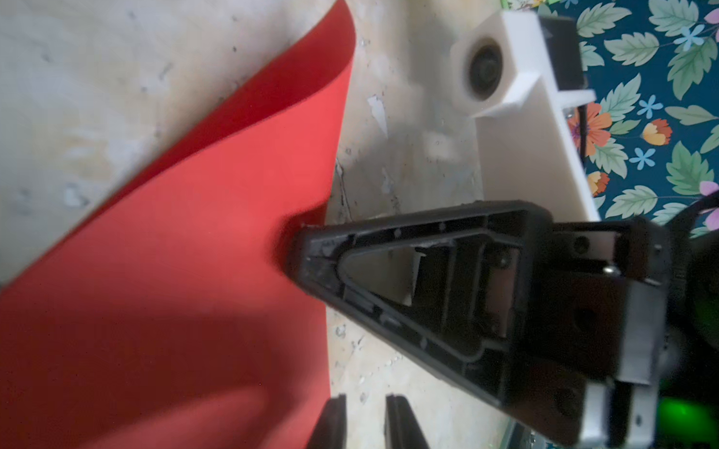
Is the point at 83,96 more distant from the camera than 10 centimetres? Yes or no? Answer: no
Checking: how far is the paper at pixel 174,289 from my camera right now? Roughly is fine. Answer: That's 8 centimetres.
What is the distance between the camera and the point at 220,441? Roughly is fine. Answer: I'd estimate 9 centimetres.
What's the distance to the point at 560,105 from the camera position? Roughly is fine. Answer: Around 12 centimetres.
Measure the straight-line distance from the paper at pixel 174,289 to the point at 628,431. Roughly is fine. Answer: Close to 12 centimetres.
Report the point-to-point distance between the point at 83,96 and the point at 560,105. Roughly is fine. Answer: Around 14 centimetres, point to point.
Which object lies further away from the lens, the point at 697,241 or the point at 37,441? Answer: I'd go with the point at 697,241.
